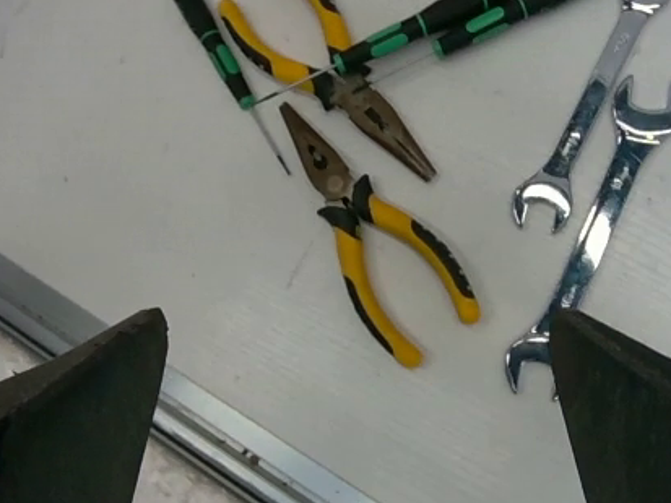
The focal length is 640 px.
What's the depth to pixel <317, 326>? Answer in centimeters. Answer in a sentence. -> Pixel <317, 326> is at a depth of 34.8 centimeters.
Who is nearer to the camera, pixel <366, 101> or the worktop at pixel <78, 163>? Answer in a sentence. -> Comparing pixel <366, 101> with the worktop at pixel <78, 163>, the nearer to the camera is pixel <366, 101>.
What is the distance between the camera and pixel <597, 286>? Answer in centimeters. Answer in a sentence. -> In camera coordinates, pixel <597, 286> has a depth of 30.9 centimeters.
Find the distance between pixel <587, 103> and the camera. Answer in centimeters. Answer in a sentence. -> The camera is separated from pixel <587, 103> by 31.8 centimeters.
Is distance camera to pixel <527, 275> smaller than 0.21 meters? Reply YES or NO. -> NO
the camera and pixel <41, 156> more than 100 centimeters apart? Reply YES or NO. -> NO
